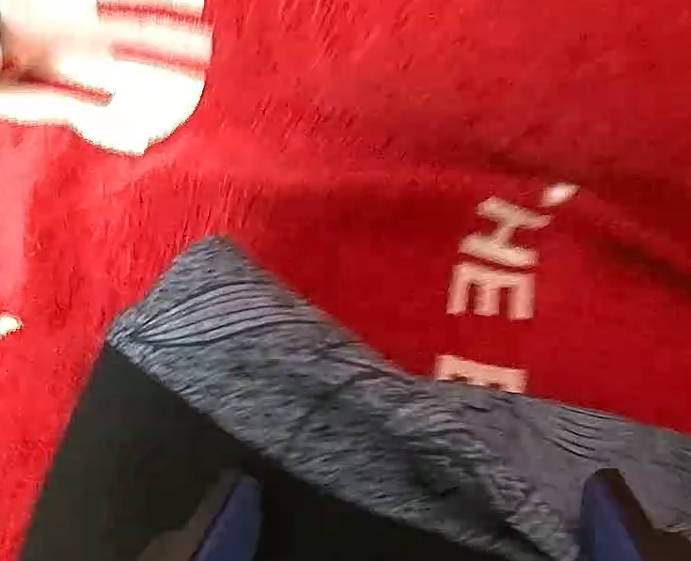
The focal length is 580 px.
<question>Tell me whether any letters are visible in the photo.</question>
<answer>Yes, there are letters.</answer>
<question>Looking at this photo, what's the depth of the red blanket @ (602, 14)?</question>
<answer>6.1 inches</answer>
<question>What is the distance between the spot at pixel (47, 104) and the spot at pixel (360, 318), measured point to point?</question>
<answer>7.4 inches</answer>
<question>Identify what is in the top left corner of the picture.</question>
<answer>It is part of a person's hand, brightly lit.</answer>
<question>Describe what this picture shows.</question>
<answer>A black piece of fabric with a grey patterned band lies on a red, fuzzy blanket with pale lettering, with a hand at the top left and two dark blue gripper tips at the bottom edge.</answer>
